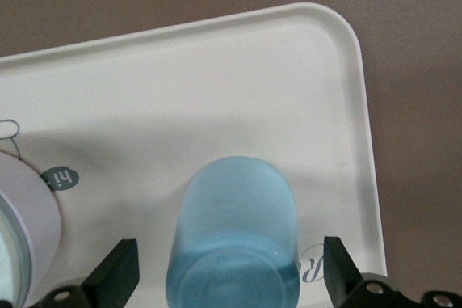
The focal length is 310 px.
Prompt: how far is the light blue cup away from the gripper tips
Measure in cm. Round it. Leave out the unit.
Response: 5

